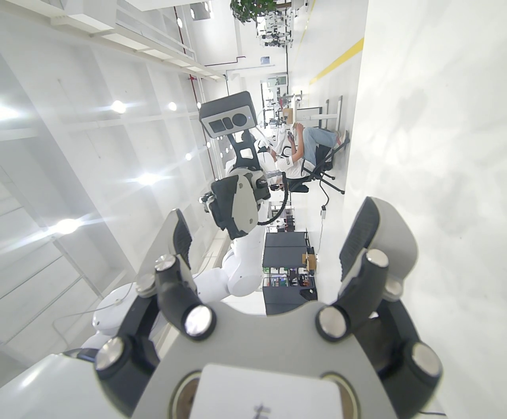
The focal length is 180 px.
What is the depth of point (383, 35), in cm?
28.3
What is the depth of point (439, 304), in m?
0.190
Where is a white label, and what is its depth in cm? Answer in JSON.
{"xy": [227, 392], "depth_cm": 4.4}
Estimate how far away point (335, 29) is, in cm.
239.4
